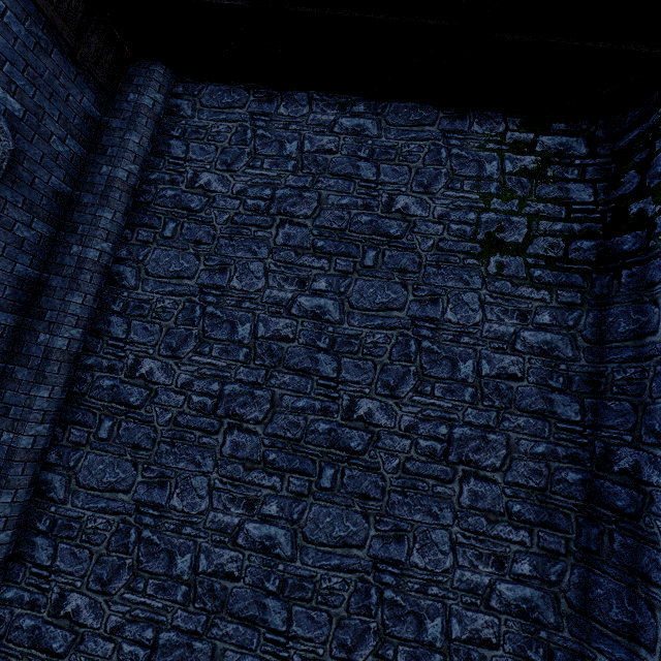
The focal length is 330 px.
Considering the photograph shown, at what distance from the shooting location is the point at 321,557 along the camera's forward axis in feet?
15.1

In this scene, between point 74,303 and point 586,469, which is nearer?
point 586,469

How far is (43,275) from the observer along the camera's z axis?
5.34m

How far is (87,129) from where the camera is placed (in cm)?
567

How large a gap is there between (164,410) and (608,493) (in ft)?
20.6

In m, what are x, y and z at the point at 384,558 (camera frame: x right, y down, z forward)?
(0.75, 3.14, 4.56)

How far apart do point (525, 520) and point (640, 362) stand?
2.61 m

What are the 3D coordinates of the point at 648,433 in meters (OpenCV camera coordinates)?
(3.87, 1.25, 4.03)

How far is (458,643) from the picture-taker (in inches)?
170

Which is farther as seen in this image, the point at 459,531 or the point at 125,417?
the point at 125,417

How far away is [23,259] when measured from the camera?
5023 mm

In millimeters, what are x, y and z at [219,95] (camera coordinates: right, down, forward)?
(-2113, -4471, 6289)

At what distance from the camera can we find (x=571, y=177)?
554cm

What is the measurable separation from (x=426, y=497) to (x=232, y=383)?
3.30m

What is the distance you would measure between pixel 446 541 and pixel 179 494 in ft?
12.7

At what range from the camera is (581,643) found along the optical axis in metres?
4.11

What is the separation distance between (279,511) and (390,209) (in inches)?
199

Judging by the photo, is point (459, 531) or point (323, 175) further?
point (323, 175)

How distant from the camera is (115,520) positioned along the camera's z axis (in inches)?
191

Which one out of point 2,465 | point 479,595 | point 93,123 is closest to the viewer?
point 479,595

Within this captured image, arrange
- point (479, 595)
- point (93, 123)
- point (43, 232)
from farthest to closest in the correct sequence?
point (93, 123) > point (43, 232) > point (479, 595)

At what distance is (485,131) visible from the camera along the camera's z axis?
5816mm

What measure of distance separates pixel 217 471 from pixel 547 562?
4728 millimetres
